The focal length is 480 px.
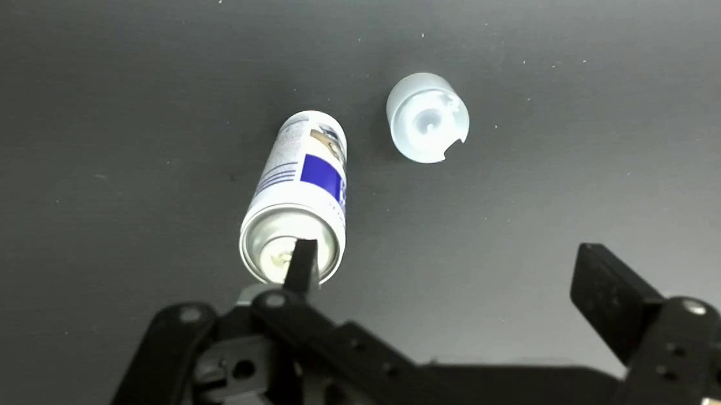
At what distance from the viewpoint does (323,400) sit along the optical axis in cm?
9.7

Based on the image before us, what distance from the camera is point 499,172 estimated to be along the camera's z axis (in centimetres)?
43.4

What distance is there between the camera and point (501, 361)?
1.793 ft

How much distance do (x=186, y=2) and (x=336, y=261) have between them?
238mm

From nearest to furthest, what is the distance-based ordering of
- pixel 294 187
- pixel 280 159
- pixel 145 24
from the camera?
pixel 294 187 < pixel 280 159 < pixel 145 24

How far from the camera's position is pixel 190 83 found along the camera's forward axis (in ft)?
1.28

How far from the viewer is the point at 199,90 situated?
1.296 feet

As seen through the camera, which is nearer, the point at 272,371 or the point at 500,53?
the point at 272,371

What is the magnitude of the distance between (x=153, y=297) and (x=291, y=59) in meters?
0.29

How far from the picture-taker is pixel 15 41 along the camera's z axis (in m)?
0.37

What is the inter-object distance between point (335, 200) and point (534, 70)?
217 mm

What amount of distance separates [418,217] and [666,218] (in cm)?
24.0

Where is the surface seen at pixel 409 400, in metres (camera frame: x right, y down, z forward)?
(0.008, 0.032, 0.075)

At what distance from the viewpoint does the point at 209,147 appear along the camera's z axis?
418 mm

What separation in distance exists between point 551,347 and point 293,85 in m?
0.40

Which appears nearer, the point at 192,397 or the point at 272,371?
the point at 192,397

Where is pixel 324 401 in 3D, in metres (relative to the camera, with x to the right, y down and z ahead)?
(-0.007, 0.041, 0.098)

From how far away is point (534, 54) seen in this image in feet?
1.26

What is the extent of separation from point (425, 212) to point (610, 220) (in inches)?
7.11

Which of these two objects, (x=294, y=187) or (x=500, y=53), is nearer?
(x=294, y=187)

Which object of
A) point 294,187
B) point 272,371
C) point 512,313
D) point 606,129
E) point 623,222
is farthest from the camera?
point 512,313

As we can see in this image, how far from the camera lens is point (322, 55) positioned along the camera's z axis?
1.257 feet

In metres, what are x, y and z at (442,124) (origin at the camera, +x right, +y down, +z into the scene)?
(0.062, -0.059, 0.360)
